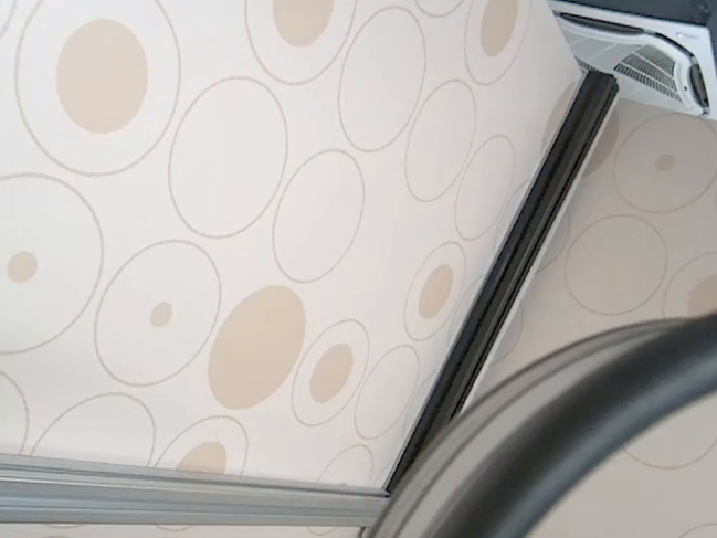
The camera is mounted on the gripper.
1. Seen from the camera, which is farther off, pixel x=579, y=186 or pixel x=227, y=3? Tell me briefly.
Pixel x=579, y=186 is further away.
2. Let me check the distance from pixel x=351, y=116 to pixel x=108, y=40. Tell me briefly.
It's about 221 mm.
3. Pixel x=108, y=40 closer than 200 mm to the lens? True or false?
False
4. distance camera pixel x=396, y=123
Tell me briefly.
644 mm, roughly.
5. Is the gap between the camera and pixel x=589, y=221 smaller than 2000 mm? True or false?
True
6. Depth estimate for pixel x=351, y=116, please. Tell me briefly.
I'd estimate 599 mm.
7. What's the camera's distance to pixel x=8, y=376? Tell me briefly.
Depth: 441 mm.
